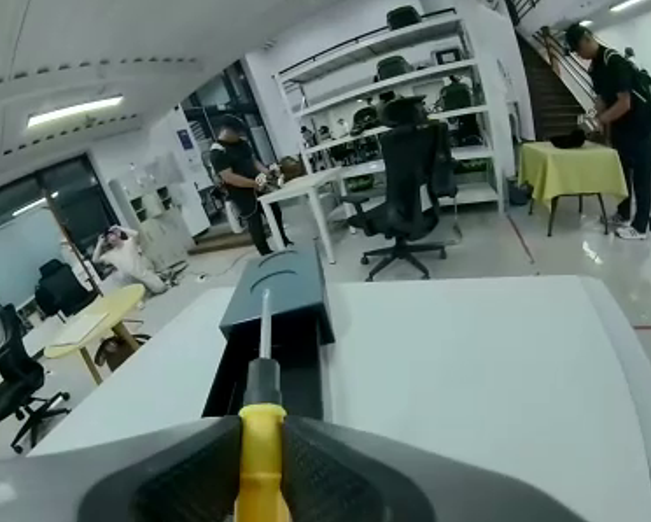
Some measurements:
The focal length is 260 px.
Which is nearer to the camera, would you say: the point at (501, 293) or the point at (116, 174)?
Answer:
point at (501, 293)
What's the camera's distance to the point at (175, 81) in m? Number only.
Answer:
3.37
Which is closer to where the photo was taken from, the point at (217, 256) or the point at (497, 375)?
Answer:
point at (497, 375)
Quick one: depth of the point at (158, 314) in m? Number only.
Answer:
2.58
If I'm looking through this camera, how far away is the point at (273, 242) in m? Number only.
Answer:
3.07
